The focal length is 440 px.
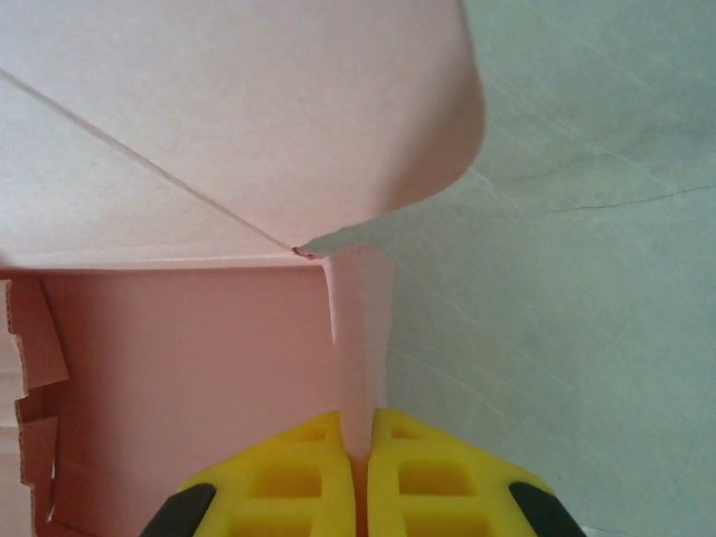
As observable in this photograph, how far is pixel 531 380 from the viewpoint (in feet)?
0.414

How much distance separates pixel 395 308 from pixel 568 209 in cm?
5.7

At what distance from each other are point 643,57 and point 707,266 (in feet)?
0.187

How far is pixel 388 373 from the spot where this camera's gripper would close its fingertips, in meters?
0.047

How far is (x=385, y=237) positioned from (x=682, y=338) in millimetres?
85

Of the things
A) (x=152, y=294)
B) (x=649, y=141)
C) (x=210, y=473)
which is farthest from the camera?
(x=152, y=294)

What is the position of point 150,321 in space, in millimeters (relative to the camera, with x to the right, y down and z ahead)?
(-64, 16, 139)

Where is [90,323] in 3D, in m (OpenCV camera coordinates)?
(-0.089, 0.018, 0.149)

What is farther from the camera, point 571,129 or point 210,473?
point 571,129

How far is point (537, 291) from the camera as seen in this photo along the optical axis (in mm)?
125

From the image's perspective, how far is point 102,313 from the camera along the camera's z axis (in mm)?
146

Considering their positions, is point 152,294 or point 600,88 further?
point 152,294

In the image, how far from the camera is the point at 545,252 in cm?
12.3

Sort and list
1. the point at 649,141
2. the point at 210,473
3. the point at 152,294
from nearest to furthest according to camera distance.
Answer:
the point at 210,473 → the point at 649,141 → the point at 152,294

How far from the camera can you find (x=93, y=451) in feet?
0.497

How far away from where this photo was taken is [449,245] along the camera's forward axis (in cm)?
13.1

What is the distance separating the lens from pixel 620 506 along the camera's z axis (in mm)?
121

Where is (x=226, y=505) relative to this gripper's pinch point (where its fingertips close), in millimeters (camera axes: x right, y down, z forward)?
(-18, -4, -34)

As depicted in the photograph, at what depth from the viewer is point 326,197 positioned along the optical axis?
123 millimetres

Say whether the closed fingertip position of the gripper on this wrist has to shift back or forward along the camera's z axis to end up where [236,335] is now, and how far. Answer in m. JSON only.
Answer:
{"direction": "forward", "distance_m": 0.036}

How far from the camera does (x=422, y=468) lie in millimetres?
71

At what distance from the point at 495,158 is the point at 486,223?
0.061ft

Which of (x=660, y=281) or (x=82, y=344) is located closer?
(x=660, y=281)

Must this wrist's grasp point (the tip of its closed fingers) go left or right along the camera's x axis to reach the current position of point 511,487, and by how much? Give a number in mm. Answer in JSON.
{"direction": "right", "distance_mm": 21}

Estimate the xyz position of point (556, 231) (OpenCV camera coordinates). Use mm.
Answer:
(57, -11, 122)

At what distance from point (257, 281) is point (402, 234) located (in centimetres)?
4.6

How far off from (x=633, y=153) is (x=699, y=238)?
0.090 ft
